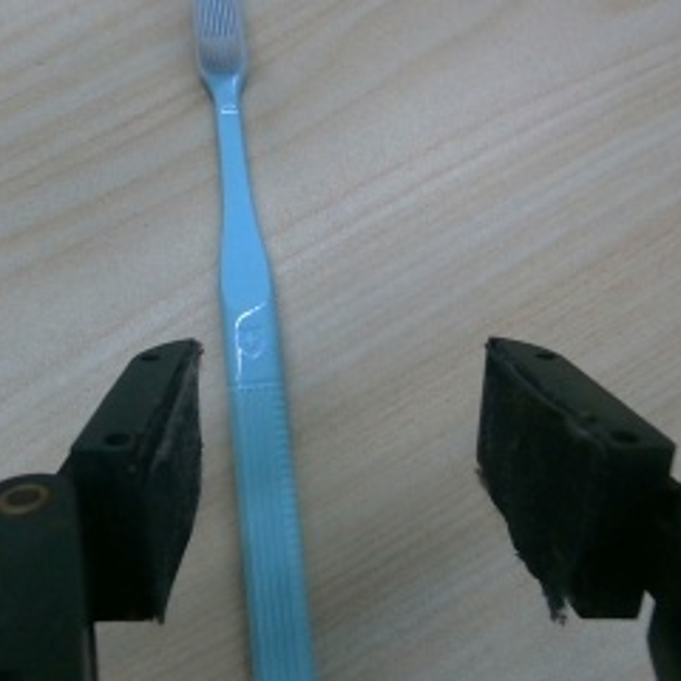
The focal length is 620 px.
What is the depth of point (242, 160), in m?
0.148
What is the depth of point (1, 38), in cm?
15.4
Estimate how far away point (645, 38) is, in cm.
16.0
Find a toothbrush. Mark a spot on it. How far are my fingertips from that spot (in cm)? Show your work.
Where the fingertips would meet: at (344, 381), depth ~ 11.4 cm
Toothbrush: at (276, 600), depth ~ 13.1 cm
Forward = object depth - fingertip depth = 13.1 - 11.4 = 1.7 cm
Right of the fingertips ~ -1.3 cm
Down from the fingertips ~ 4.8 cm
Straight-line distance = sqrt(forward**2 + right**2 + down**2) = sqrt(1.7**2 + (-1.3)**2 + 4.8**2) = 5.3 cm
